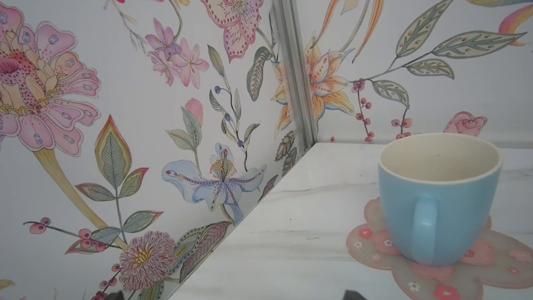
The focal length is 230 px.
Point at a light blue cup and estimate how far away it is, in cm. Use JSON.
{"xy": [439, 172], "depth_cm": 23.0}
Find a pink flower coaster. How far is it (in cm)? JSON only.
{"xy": [499, 263], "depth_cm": 21.1}
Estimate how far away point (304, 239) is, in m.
0.311
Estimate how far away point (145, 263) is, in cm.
34.4
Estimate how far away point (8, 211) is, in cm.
23.5
